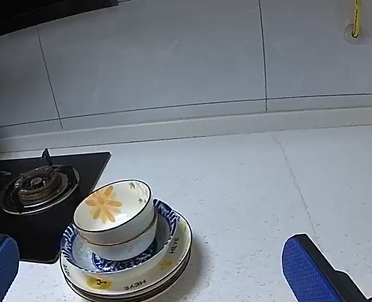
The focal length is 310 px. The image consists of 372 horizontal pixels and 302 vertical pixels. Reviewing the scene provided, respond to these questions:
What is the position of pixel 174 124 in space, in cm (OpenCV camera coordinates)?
(-3.0, -7.2, 84.4)

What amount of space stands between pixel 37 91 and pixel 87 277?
2.131 feet

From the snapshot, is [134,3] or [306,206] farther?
[134,3]

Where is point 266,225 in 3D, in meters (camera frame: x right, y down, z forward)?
(0.142, 0.128, 0.525)

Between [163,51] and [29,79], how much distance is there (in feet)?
1.328

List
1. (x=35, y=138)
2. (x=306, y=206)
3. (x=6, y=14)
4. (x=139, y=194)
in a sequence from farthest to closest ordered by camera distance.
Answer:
(x=35, y=138), (x=6, y=14), (x=306, y=206), (x=139, y=194)

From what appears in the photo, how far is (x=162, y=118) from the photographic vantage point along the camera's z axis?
0.866m

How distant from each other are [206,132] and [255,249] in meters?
0.430

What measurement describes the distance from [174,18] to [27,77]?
45.8 cm

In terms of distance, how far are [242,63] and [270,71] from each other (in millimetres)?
78

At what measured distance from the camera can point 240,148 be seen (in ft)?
2.510

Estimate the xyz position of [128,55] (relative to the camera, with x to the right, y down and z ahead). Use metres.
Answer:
(-0.146, -0.249, 0.784)

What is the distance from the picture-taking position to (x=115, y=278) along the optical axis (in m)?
0.370

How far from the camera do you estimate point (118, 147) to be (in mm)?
849

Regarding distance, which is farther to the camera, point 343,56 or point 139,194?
point 343,56

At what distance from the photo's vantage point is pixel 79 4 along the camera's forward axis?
66.3cm

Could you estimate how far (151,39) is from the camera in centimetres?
76.1

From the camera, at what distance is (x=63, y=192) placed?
66.5cm

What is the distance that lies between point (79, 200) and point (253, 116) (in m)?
0.496

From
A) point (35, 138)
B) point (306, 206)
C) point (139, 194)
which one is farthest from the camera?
point (35, 138)

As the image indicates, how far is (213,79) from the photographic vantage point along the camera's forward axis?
2.649 feet

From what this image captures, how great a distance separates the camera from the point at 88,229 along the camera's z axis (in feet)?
1.265
